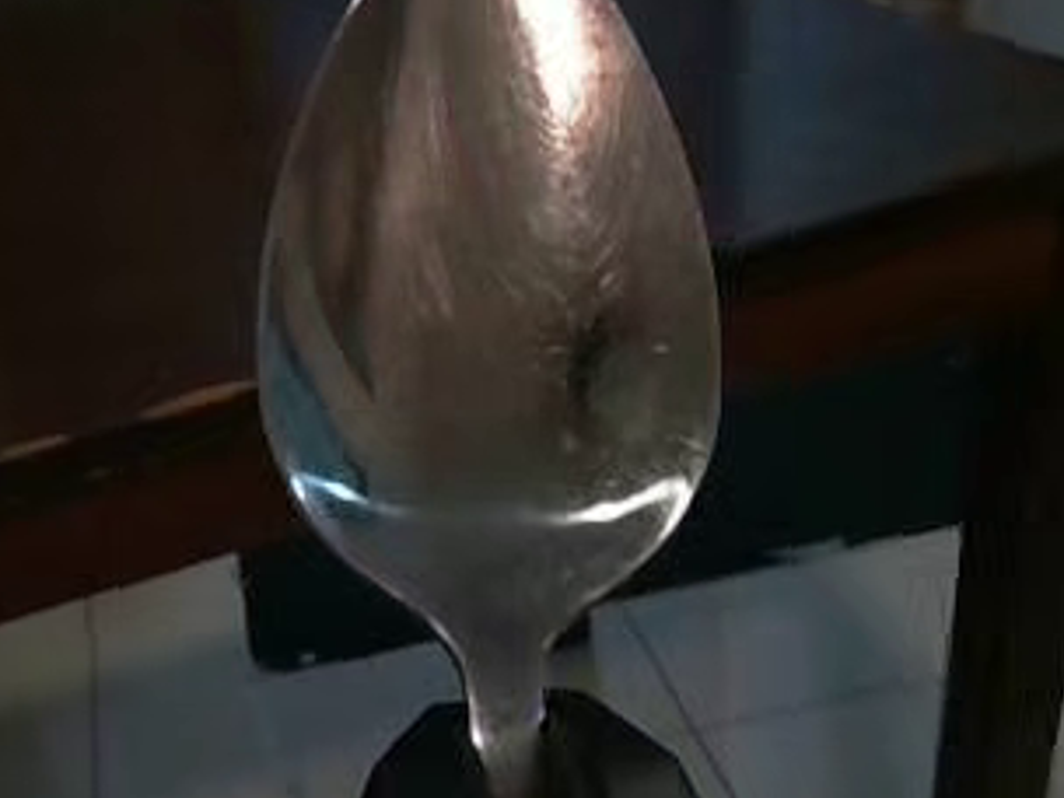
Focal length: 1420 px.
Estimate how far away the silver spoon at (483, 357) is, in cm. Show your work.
Real size: about 3.9 cm
Edge pixels: (257, 357), (719, 357)
Apparent size = 719 - 257 = 462 px
Distance from the camera = focal length * real size / apparent size = 1420 * 3.9 / 462 = 12.0 cm
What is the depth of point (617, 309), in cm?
11.3
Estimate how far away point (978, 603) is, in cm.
64.2
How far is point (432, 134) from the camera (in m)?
0.11
